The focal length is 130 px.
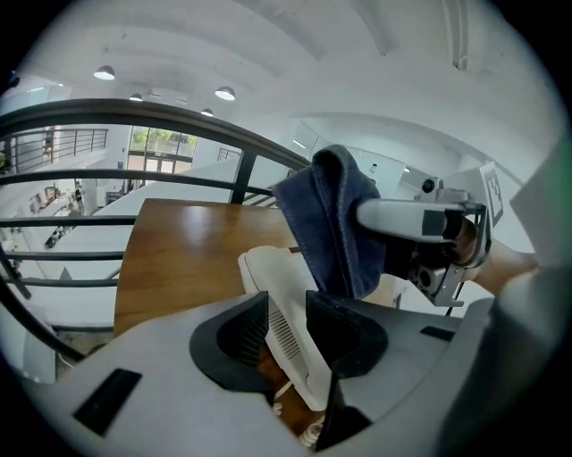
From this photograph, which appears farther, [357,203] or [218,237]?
[218,237]

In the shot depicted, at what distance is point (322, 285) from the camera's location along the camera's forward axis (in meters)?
0.105

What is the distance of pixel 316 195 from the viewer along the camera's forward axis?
99 millimetres

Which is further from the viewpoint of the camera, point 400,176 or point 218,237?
point 400,176

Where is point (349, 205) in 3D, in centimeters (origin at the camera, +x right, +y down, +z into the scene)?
(5.0, -1.9, 10.2)

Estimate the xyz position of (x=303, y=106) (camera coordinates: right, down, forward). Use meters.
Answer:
(0.405, -3.170, 2.774)

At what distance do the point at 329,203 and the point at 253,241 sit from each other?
0.933 ft

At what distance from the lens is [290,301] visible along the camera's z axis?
0.133 m

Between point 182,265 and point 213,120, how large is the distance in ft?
1.567

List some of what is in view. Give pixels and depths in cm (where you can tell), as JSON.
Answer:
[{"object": "wooden table", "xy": [182, 260], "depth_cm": 20.8}, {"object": "dark metal railing", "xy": [107, 173]}, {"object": "white telephone handset", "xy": [279, 298], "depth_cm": 13.3}]

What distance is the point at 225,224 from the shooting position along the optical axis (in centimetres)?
37.0

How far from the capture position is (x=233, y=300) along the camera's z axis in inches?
3.13

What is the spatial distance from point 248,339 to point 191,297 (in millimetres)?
155

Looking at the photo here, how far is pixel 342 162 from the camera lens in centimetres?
9.0

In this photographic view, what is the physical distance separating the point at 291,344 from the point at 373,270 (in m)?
0.115

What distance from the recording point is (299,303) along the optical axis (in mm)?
133

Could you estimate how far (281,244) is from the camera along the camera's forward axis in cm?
39.2

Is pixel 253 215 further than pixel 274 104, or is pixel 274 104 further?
pixel 274 104
